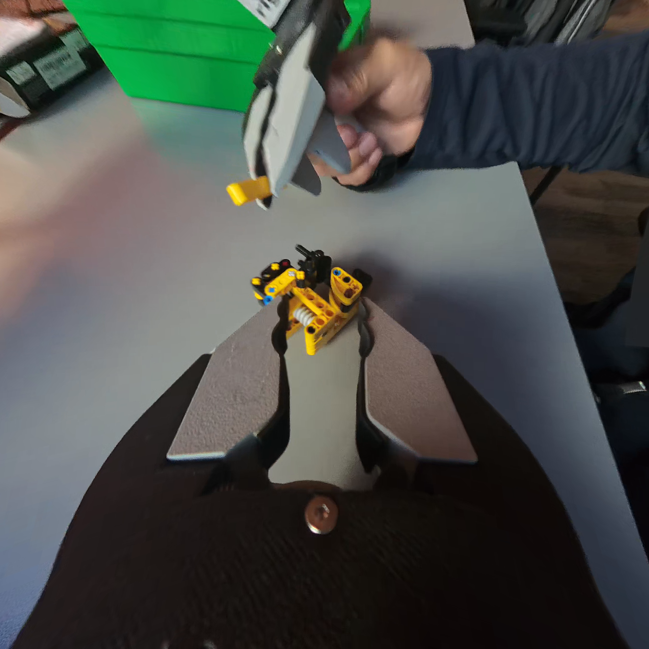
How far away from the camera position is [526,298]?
213 millimetres

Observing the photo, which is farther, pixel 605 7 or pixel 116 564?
pixel 605 7

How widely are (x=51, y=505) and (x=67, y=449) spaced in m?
0.029

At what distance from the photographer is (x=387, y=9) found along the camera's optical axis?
49.6cm

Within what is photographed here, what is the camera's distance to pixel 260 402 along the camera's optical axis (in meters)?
0.076

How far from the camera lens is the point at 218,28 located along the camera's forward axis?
10.45 inches

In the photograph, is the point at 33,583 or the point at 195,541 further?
the point at 33,583

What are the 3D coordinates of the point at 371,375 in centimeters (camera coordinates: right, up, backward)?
(1.5, -1.6, -8.5)

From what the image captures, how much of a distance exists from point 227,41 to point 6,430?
378 mm

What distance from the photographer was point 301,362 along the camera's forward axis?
0.191 metres

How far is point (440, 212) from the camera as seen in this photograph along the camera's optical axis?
0.258 m

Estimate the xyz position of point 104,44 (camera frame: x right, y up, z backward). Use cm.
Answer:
(-24.6, 31.3, -30.4)

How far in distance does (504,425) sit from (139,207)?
32.6 centimetres

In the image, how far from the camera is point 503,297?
0.214 m

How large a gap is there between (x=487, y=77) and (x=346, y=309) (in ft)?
0.848

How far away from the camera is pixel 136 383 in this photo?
0.603ft

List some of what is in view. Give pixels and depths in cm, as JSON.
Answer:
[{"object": "beam", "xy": [247, 189], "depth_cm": 13.4}, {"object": "grey table", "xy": [140, 281], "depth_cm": 22.3}, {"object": "black box", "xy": [42, 70], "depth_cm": 33.2}, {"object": "green bin", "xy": [182, 52], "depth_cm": 29.3}]

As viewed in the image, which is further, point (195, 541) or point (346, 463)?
point (346, 463)
